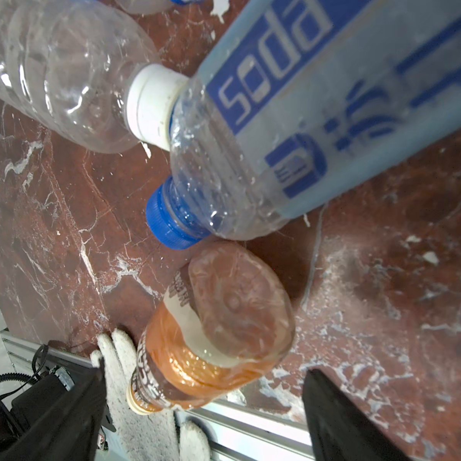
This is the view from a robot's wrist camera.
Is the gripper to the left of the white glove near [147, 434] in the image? No
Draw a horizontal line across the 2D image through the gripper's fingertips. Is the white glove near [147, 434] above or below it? Below
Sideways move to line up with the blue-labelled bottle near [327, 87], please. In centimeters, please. right 2.9
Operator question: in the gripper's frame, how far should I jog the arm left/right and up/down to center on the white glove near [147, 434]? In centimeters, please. left 5.1 / down 19.9
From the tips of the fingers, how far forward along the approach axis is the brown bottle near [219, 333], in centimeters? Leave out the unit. 1.0
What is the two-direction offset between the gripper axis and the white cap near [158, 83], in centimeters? left 1.6 / up 9.0
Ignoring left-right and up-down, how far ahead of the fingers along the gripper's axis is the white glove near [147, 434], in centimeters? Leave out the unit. 8.6
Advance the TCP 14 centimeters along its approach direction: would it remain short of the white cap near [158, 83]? No
